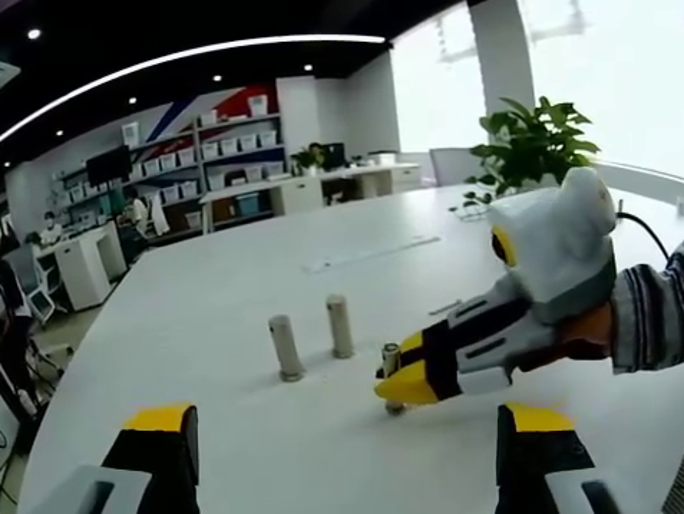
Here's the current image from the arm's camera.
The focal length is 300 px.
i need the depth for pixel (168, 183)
about 440.5 cm
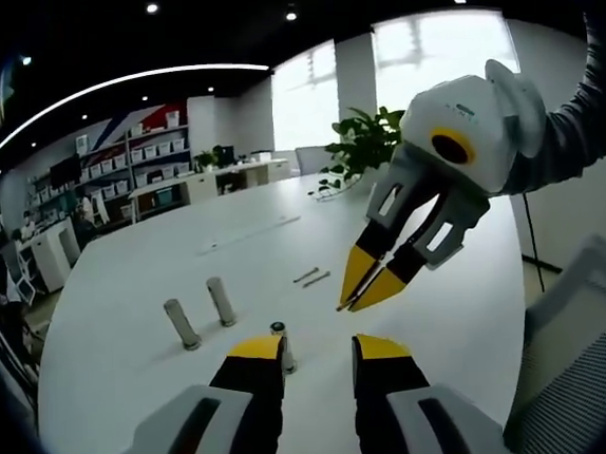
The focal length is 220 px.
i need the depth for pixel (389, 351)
about 8.3 cm
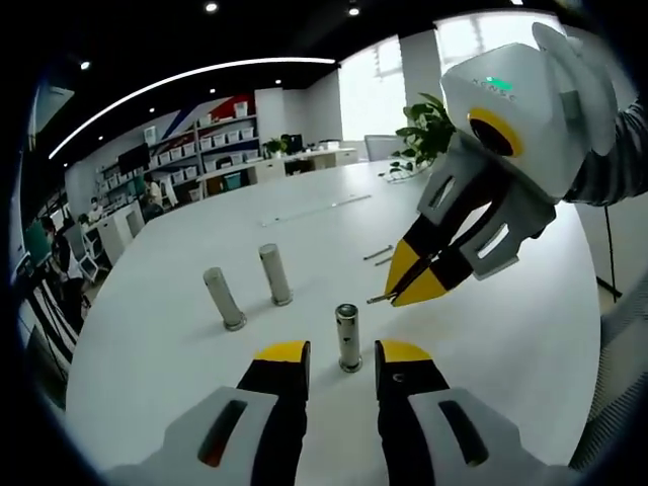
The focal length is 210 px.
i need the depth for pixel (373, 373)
about 14.3 cm
